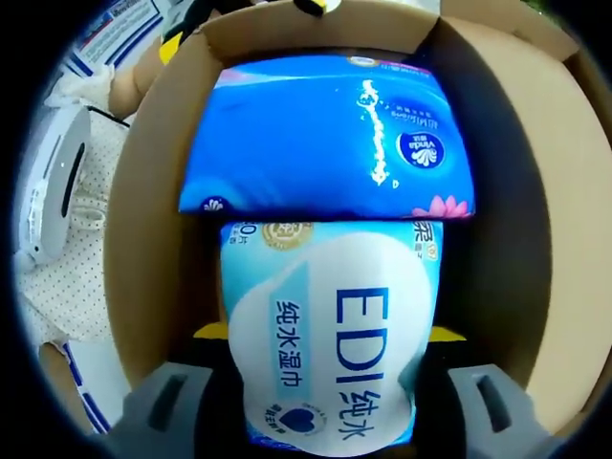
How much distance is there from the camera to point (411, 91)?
7.4cm

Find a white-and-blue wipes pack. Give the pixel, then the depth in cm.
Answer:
[330,330], 6.2 cm

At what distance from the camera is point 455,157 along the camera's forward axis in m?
0.070

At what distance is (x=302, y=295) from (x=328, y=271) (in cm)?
1.1

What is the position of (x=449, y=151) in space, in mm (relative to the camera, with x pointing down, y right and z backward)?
(-36, 56, -70)

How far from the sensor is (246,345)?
0.060 m

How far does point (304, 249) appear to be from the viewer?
0.214 feet

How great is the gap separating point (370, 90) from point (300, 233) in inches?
2.85

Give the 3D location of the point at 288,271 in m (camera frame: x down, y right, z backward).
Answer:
(0.012, -0.011, -0.064)

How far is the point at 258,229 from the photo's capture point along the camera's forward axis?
0.067 m

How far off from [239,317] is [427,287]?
0.068 meters

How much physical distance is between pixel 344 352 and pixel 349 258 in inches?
1.30

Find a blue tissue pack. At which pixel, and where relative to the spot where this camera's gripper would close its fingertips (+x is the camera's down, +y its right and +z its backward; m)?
(320, 134), offset (-0.094, -0.012, 0.056)

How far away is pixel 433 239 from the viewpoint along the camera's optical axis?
0.222 ft

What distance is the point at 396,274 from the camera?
6.4cm

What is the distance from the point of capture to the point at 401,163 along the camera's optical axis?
70mm
